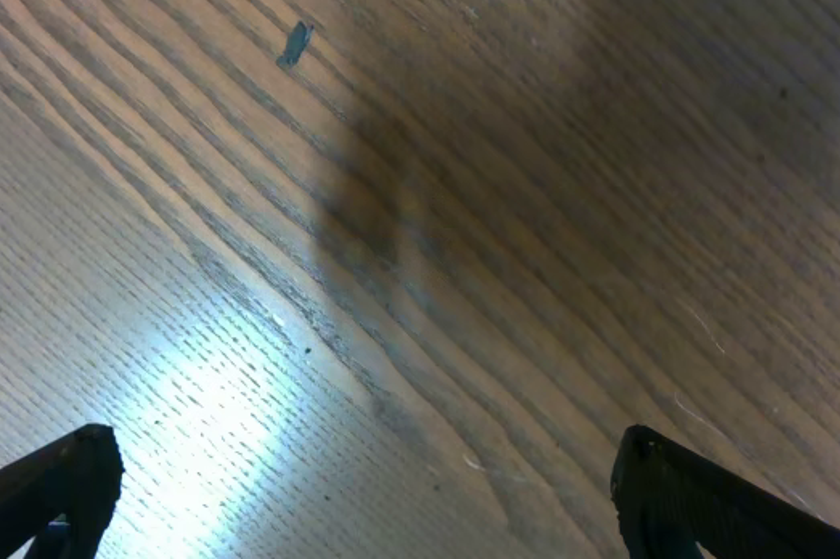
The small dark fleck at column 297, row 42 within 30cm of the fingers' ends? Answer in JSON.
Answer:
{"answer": true}
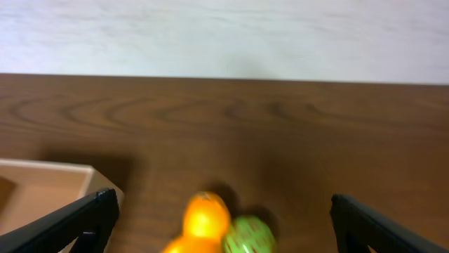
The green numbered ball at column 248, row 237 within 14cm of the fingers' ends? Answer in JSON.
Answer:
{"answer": false}
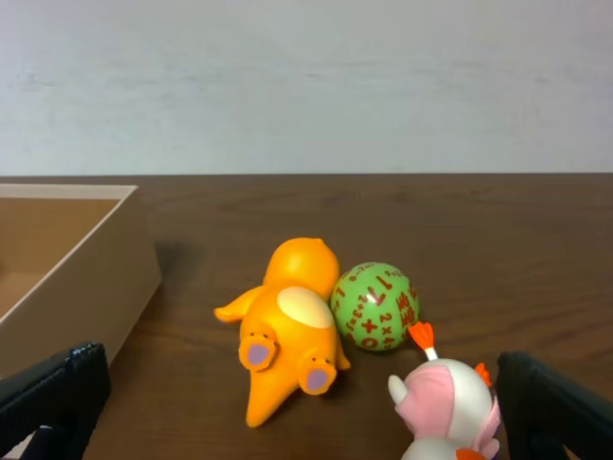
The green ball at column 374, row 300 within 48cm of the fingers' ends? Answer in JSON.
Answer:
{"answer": true}
